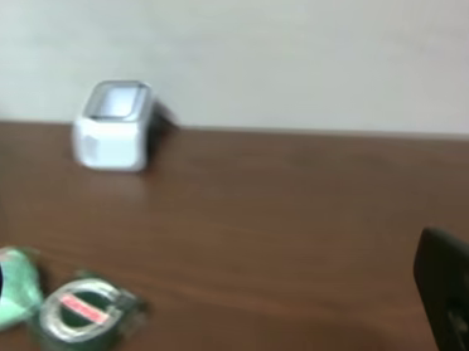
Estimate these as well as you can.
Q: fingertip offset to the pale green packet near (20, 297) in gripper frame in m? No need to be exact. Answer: left 0.14, down 0.18, forward 0.16
